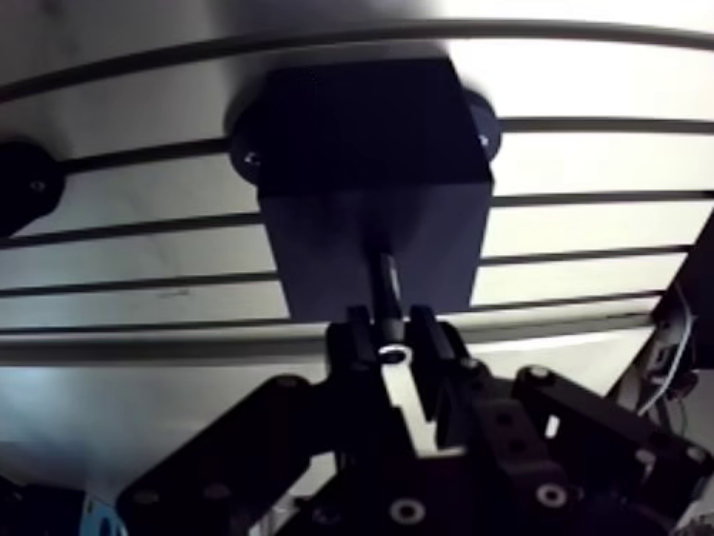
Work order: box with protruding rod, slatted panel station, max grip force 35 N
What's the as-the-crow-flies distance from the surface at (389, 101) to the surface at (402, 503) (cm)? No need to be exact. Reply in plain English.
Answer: The estimated distance from the surface at (402, 503) to the surface at (389, 101) is 15 centimetres.
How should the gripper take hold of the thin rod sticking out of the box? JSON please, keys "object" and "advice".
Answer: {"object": "thin rod", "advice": "centre it between the fingers, close gently from both sides and avoid side loads that could bend it"}
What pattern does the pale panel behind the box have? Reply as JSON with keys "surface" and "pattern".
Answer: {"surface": "pale panel", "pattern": "dark, roughly parallel lines running across it"}
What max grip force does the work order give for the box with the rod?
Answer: The work order gives a max grip force of 35 N.
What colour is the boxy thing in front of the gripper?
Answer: very dark navy blue
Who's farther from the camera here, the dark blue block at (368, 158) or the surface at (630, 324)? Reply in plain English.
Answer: Out of the dark blue block at (368, 158) and the surface at (630, 324), the one further from the camera is the surface at (630, 324).
